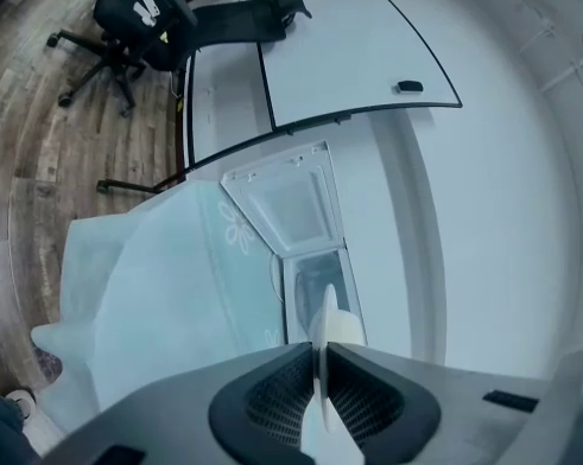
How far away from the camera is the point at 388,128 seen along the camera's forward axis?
894mm

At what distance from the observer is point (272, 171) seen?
0.386 metres

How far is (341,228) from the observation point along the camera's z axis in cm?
53.2

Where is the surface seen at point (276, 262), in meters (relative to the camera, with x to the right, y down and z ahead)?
(-0.056, 0.107, 0.632)

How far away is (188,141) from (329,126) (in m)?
0.766

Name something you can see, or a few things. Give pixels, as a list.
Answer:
- plate (328, 330)

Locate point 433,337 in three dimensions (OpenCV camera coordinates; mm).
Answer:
(878, 645, 784)

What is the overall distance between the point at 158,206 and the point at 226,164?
0.985 meters

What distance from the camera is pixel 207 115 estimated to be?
3.864 feet

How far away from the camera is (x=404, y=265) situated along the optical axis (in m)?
0.870

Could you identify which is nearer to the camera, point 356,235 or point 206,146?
point 356,235

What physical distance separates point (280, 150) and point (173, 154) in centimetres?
85.9

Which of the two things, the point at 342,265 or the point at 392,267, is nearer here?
the point at 342,265

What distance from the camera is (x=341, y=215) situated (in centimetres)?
49.0

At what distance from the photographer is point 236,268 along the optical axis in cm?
40.3

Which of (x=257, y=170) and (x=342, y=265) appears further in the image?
(x=342, y=265)

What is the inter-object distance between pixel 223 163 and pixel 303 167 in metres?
0.926

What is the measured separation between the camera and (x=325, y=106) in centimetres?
68.7
